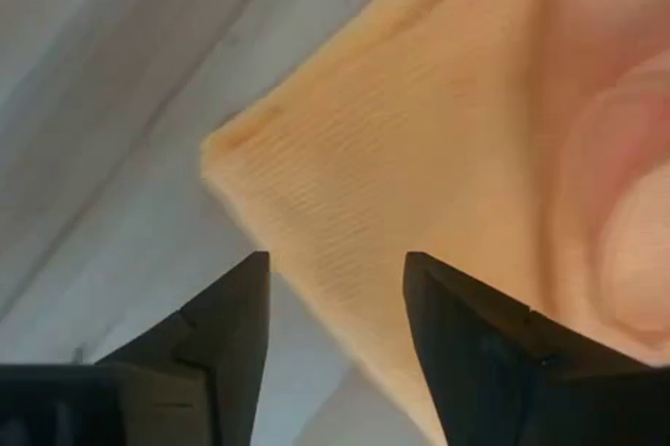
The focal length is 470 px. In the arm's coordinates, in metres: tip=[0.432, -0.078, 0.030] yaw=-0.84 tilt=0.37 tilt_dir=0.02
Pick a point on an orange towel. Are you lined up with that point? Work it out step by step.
Orange towel: at (509, 132)
Spot straight below the gripper: (301, 241)
Gap right in the image ~ 0.065 m
Gap up in the image ~ 0.033 m
Image right, in the arm's axes = (cos(yaw), sin(yaw)) = (cos(-0.84), sin(-0.84)) = (0.667, -0.745)
Image up, in the arm's axes = (-sin(yaw), cos(yaw)) = (0.745, 0.667)
Move = gap right * image right + gap up * image up = 0.065 * (0.667, -0.745) + 0.033 * (0.745, 0.667) = (0.068, -0.026) m
Goal = tip + move = (0.432, -0.078) + (0.068, -0.026) = (0.500, -0.104) m
Length of the move = sqrt(0.068**2 + (-0.026)**2) = 0.073 m
Lined up (within 0.02 m)? 0.073 >= 0.02, so no
